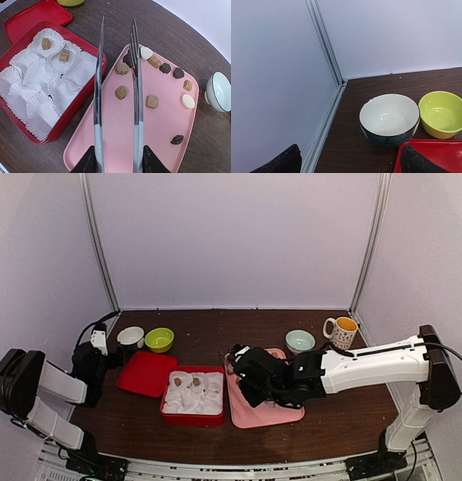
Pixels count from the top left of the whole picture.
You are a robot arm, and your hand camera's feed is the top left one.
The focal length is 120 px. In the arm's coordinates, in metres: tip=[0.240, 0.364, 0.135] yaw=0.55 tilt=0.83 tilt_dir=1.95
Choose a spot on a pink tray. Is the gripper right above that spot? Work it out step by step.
Pink tray: pixel (162, 126)
Spot straight below the gripper: (107, 142)
Error right in the image: about 0.114 m
Error up in the image: about 0.026 m
Image right, in the arm's axes = (cos(yaw), sin(yaw)) = (cos(0.55), sin(0.55)) = (0.853, 0.523)
Image up, in the arm's axes = (-sin(yaw), cos(yaw)) = (-0.523, 0.853)
Move = error right * image right + error up * image up = 0.114 * (0.853, 0.523) + 0.026 * (-0.523, 0.853) = (0.084, 0.082) m
Target = tip + move = (0.240, 0.364) + (0.084, 0.082) = (0.324, 0.446) m
Length of the move = sqrt(0.084^2 + 0.082^2) = 0.117 m
Lined up (within 0.02 m)? 0.117 >= 0.02, so no
